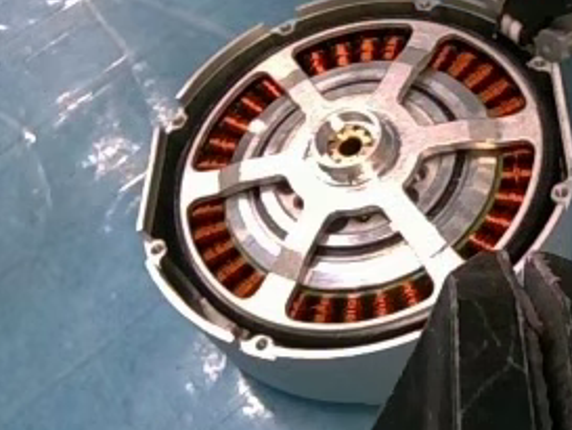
(1) Figure out whether the surface at (371, 164) or the surface at (84, 334) is nearer the camera.
Solution: Going with the surface at (371, 164).
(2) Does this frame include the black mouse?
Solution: no
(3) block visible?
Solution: no
(4) Give a pixel on the motor housing, and its distance along the optical axis in centimetres.
Solution: (306, 351), 15.8 centimeters
(5) What depth does the camera see the surface at (480, 298) at?
Solution: Close to 8.2 centimeters.
